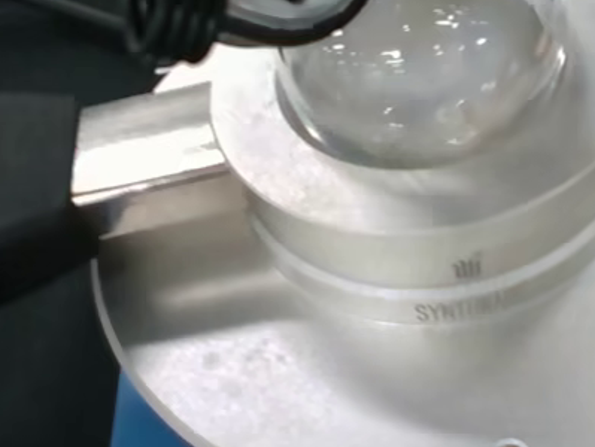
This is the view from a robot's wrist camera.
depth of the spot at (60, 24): 387 millimetres
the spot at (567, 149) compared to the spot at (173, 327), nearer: The spot at (567, 149)
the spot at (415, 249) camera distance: 143 millimetres
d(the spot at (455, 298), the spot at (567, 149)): 31 millimetres
